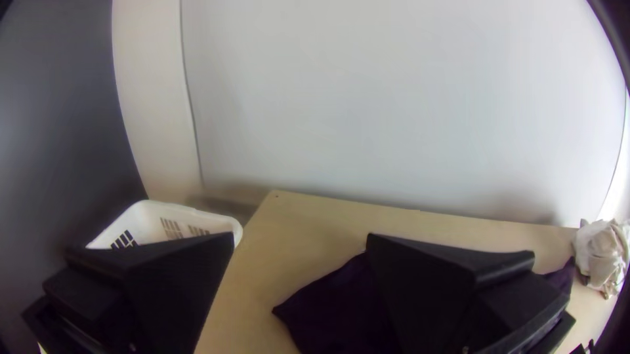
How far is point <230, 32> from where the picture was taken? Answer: Roughly 52.1 cm from the viewpoint.
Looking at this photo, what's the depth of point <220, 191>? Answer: Close to 84.7 cm.
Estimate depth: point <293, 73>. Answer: 53.1 cm.
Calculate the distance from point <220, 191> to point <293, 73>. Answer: About 53.1 cm, straight-line.
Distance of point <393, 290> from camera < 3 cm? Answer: no
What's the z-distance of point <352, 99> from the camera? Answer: Its depth is about 51.9 cm.
